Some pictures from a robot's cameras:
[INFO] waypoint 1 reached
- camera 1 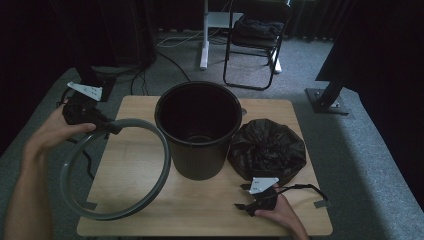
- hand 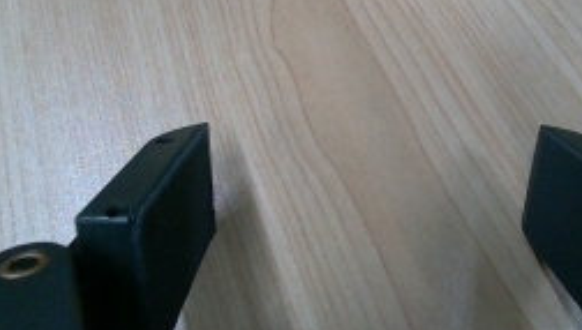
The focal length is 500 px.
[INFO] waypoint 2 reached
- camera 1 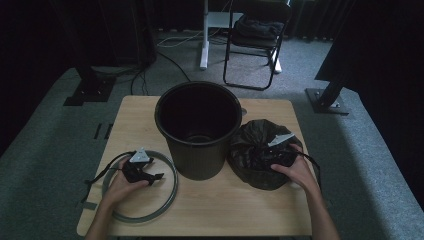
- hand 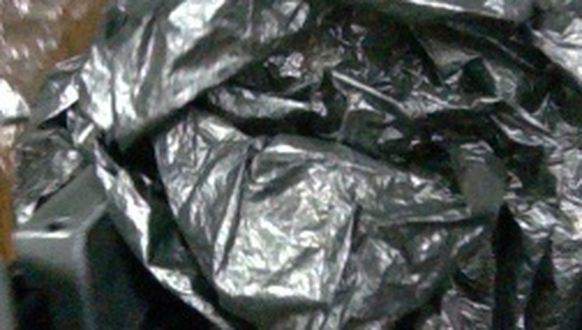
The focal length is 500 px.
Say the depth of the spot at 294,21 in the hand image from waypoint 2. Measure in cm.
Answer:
6.6 cm
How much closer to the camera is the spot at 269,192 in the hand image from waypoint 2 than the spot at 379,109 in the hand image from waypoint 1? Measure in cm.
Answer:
5.6 cm
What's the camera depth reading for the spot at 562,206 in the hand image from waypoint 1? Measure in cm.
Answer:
7.9 cm
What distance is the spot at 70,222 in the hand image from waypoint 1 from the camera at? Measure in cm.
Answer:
11.1 cm
